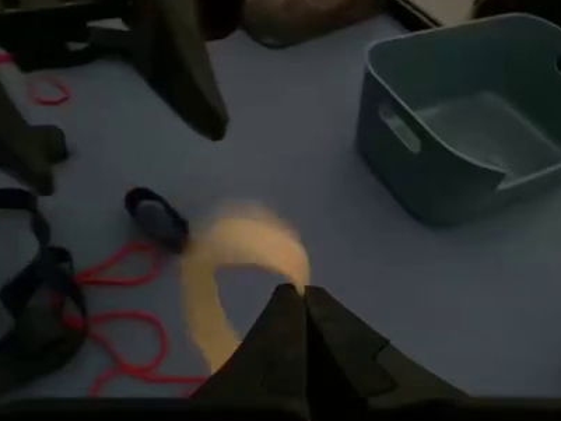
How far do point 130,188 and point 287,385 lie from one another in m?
0.299

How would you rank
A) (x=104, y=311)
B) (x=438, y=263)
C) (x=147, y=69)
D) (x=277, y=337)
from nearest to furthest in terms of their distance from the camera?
(x=277, y=337)
(x=147, y=69)
(x=104, y=311)
(x=438, y=263)

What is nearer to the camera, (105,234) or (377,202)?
(105,234)

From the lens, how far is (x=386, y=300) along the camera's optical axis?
0.304 meters

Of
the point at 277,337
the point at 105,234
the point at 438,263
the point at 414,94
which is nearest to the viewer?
the point at 277,337

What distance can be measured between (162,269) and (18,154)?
18.6 centimetres

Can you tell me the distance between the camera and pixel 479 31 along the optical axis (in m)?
0.402

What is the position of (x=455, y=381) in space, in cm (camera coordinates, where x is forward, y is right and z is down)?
(27.5, 10.6, 10.4)

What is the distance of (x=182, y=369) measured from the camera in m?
0.256

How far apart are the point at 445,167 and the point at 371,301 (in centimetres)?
10.0

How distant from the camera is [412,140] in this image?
328 millimetres

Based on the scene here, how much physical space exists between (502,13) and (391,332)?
2.453 metres

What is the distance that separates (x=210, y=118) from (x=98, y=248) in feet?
0.616

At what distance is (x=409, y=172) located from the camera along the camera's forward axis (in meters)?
0.332

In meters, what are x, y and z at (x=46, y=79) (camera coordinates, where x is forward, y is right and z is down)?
(0.399, -0.209, -0.117)

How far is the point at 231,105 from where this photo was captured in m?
0.409

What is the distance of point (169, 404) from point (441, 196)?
1.023ft

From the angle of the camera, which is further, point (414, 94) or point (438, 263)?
point (414, 94)

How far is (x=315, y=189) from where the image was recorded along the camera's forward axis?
1.177 feet

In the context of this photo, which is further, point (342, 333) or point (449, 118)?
point (449, 118)

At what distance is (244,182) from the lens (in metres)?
0.354

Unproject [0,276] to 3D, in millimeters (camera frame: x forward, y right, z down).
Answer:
(276, -176, 41)

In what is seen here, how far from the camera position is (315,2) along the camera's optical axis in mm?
467
